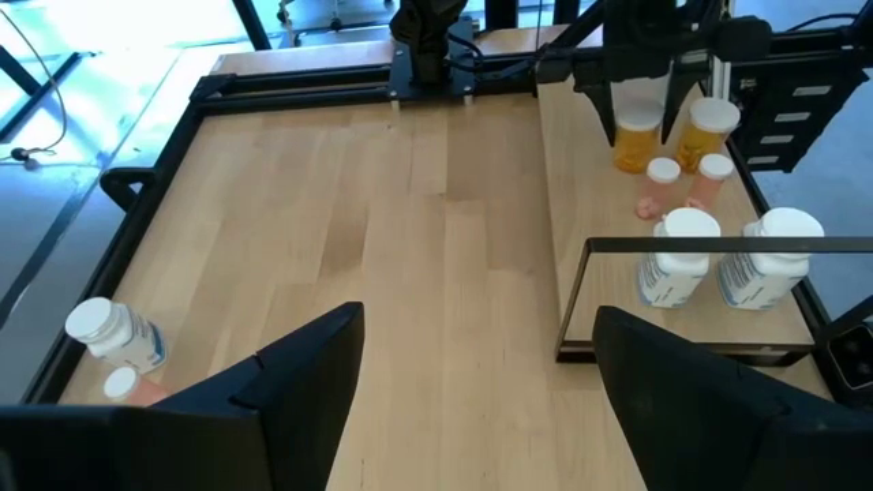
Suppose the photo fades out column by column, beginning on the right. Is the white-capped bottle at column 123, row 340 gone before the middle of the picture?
no
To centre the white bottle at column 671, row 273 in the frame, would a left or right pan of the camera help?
right
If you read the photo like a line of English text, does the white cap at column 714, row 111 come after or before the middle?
after
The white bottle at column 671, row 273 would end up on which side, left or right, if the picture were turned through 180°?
left
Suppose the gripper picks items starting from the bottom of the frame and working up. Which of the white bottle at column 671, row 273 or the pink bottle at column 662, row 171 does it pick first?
the white bottle
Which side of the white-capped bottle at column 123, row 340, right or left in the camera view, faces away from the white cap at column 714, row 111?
left
